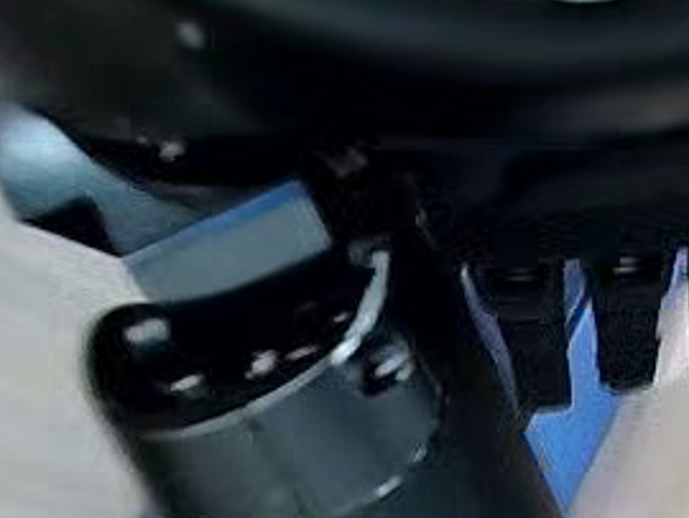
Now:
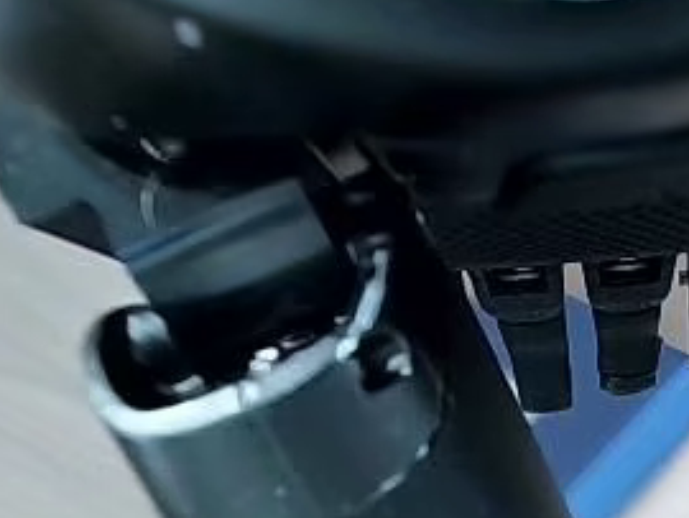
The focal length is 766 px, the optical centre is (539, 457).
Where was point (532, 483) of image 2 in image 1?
on the gripper
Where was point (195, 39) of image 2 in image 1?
on the gripper
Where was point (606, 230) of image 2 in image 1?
on the gripper
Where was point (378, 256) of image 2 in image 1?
on the gripper
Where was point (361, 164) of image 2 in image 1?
on the gripper
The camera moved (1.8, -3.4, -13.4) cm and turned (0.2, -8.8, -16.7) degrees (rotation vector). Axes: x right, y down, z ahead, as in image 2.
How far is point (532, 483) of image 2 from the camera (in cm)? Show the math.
In image 1: it moves with the camera, so can't triangulate
Depth by eye ~ 7.2 cm
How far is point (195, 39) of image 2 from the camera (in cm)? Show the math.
In image 1: it moves with the camera, so can't triangulate
Depth by eye ~ 4.6 cm
